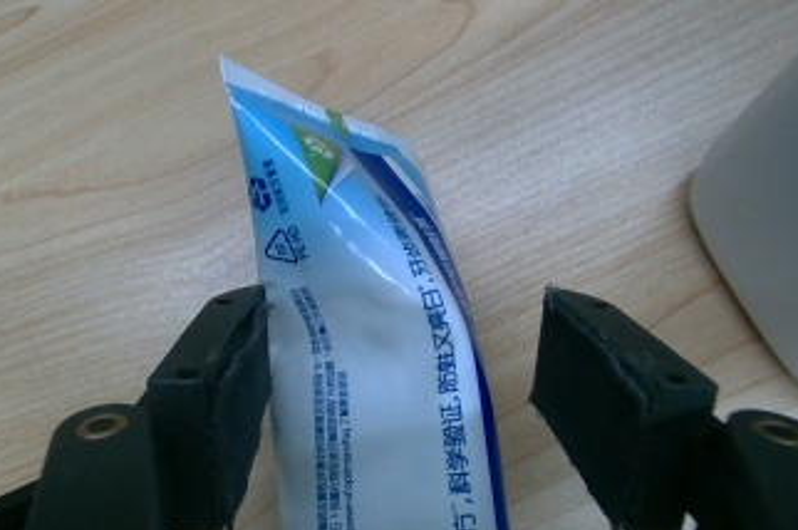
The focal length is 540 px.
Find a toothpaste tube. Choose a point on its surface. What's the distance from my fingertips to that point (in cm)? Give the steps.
Where the fingertips would meet: pixel (398, 333), depth ≈ 11.4 cm
Toothpaste tube: pixel (382, 414), depth ≈ 9.4 cm
Forward = object depth − fingertip depth = 9.4 − 11.4 = -2.0 cm
Right of the fingertips ≈ -0.4 cm
Down from the fingertips ≈ 1.3 cm
Straight-line distance = √(forward² + right² + down²) = √((-2.0)² + (-0.4)² + 1.3²) = 2.4 cm
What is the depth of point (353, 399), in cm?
9.8
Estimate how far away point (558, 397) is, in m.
0.09
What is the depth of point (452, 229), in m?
0.13
